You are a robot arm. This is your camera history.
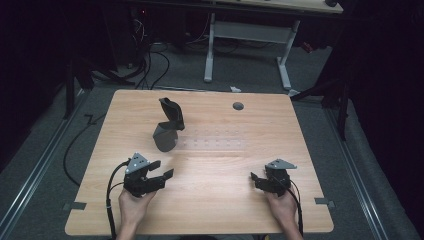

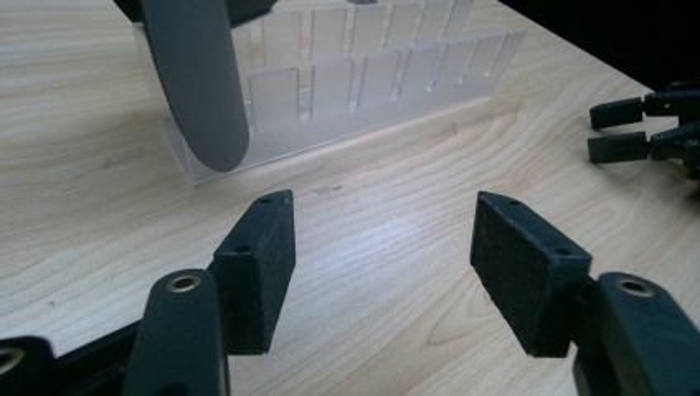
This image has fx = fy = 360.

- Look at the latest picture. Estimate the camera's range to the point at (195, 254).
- 23.4 centimeters
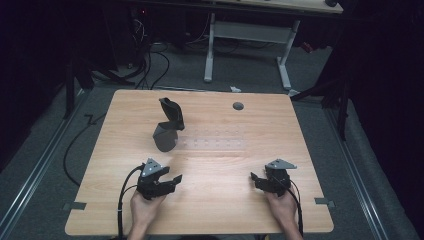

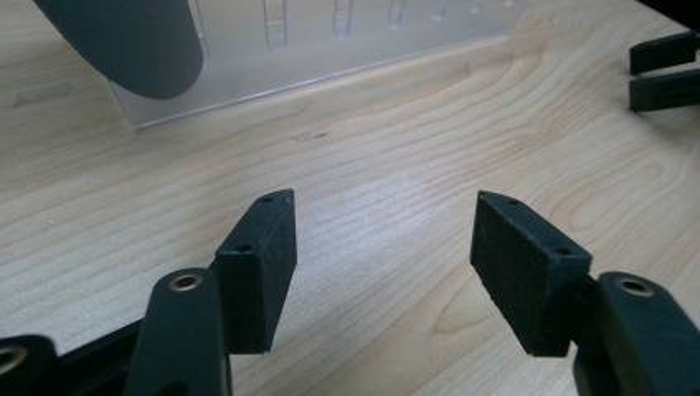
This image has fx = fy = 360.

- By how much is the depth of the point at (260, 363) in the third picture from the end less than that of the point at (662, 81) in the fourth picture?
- 9.2 centimeters
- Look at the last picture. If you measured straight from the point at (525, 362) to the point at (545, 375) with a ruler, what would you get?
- 1.1 centimeters
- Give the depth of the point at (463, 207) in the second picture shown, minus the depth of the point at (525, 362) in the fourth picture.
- 13.0 centimeters
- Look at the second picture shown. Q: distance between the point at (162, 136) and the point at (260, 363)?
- 20.5 centimeters
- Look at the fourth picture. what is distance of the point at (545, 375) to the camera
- 17.8 centimeters
